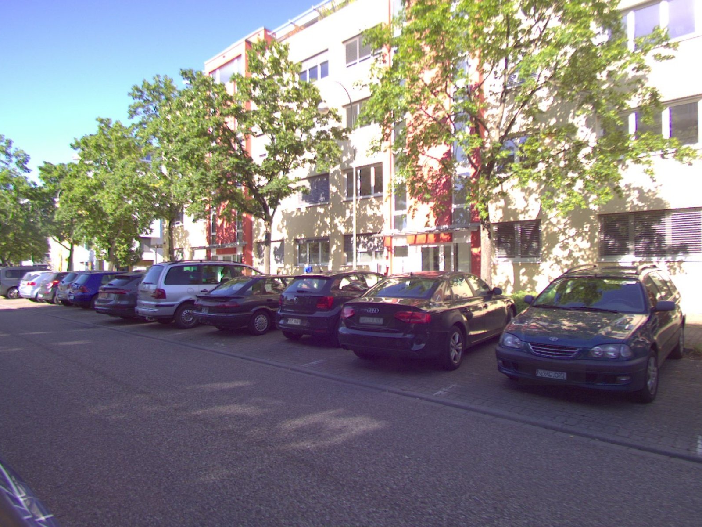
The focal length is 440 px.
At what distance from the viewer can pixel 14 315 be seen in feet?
52.4

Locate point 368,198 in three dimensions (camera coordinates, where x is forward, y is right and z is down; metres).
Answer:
(22.02, 0.90, -3.20)

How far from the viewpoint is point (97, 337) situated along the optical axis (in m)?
10.3

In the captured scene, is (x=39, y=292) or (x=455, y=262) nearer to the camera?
(x=455, y=262)

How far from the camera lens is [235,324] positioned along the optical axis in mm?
9595

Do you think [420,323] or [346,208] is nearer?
[420,323]

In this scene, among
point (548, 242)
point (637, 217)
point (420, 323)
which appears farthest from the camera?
point (548, 242)

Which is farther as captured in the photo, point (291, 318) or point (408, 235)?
point (408, 235)

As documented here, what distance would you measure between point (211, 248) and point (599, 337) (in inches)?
1131

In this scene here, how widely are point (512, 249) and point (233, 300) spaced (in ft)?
39.0

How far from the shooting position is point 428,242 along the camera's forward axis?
19092mm

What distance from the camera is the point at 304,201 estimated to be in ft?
88.7

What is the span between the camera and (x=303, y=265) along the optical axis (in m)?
25.6

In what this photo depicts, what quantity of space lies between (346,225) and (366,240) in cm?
148

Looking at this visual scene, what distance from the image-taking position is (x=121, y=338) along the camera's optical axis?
1018 centimetres

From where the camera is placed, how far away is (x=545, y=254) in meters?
16.3

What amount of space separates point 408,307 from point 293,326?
3.11m

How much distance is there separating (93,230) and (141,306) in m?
22.8

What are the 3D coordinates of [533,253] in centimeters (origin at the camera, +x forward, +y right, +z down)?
(1683, 705, -39)

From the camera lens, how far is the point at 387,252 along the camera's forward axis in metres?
20.5

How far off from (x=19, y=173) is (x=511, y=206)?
122 ft

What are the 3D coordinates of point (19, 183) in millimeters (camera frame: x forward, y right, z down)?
(34828, -26130, -6128)

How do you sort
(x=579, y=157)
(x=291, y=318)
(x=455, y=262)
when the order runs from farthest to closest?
1. (x=455, y=262)
2. (x=579, y=157)
3. (x=291, y=318)
